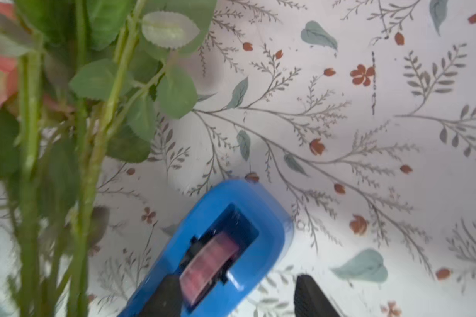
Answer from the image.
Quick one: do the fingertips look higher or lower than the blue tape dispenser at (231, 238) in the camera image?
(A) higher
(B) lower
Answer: (B)
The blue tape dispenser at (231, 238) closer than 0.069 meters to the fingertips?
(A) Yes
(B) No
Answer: (A)
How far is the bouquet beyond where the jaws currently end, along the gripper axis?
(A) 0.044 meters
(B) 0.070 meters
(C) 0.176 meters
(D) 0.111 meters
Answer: (B)
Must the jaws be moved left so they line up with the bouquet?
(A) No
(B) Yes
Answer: (B)
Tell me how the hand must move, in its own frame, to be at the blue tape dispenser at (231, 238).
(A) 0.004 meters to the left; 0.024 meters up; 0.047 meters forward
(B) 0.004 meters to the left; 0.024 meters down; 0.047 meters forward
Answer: (B)
